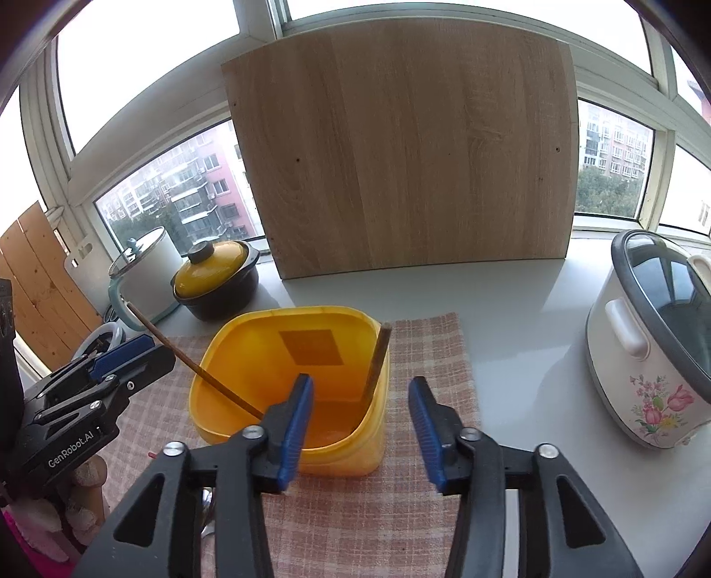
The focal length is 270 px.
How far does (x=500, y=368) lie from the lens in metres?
0.294

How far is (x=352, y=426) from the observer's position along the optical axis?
279mm

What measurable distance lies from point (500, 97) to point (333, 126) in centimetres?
25.1

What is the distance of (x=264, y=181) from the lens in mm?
381

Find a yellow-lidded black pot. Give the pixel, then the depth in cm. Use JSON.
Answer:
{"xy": [217, 280], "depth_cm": 39.7}

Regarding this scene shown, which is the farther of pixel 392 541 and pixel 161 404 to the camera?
pixel 161 404

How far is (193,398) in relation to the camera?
0.559 ft

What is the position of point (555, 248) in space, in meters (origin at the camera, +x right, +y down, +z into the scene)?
(0.366, -0.112, 0.400)

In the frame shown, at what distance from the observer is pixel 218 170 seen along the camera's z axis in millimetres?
481

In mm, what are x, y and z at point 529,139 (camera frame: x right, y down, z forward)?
(261, -258, 294)

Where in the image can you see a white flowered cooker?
(648, 351)

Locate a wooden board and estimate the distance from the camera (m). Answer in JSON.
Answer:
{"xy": [409, 155], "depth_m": 0.343}

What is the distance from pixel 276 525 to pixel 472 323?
345 mm

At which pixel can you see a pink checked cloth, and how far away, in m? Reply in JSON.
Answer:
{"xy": [426, 356], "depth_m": 0.326}

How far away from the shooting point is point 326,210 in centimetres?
40.8

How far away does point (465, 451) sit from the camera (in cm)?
7.1

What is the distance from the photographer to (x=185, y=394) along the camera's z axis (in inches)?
13.46

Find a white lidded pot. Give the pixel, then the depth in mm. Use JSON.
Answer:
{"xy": [146, 270], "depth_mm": 420}

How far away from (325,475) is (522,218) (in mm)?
464

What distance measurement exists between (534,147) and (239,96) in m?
0.458

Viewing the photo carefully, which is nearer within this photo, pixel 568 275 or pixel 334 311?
pixel 334 311

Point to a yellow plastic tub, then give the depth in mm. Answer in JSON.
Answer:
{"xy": [266, 347], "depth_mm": 245}
